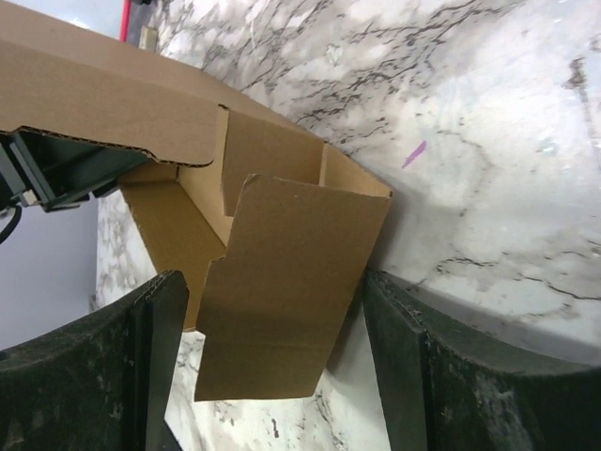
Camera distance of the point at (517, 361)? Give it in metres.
The point at (517, 361) sits about 0.069m away.

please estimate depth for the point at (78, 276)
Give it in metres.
Around 0.721m.

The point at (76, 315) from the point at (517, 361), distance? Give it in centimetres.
Estimated: 81.0cm.

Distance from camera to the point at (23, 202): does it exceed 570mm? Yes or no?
No.

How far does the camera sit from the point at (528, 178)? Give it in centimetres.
10.8cm or so.

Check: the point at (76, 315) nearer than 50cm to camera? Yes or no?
No.

